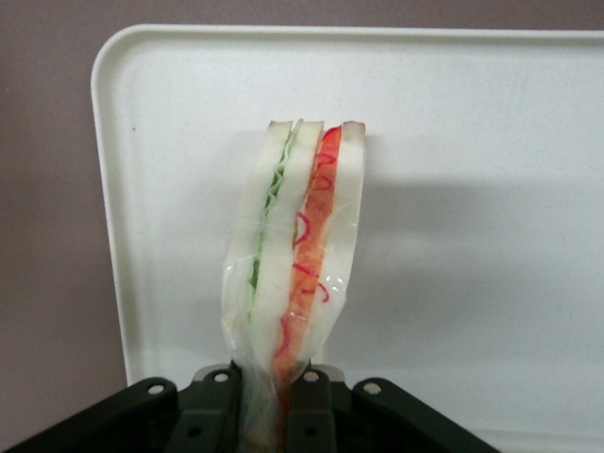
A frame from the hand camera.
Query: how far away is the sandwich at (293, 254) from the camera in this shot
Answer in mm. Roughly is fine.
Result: 131 mm
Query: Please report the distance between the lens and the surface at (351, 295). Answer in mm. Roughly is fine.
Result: 232 mm
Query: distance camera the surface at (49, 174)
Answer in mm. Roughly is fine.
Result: 225 mm
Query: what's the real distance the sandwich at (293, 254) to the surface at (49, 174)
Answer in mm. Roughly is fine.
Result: 185 mm
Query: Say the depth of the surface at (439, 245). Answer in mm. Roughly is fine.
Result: 220 mm
